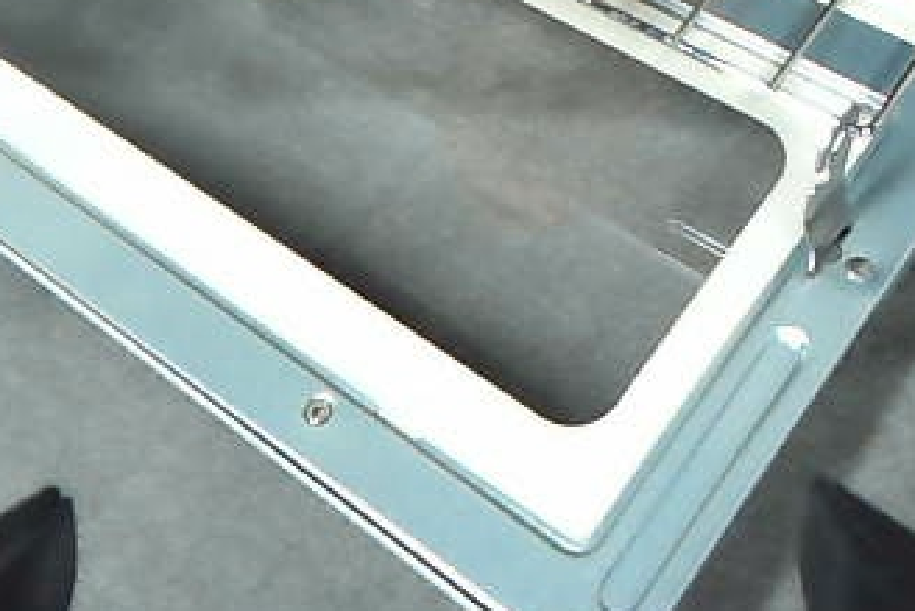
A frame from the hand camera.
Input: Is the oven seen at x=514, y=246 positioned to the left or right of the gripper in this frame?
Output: right
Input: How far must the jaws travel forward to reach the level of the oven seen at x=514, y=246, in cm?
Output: 20.6 cm
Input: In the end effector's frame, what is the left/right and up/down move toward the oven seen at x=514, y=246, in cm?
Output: right by 2.1 cm / down by 5.5 cm
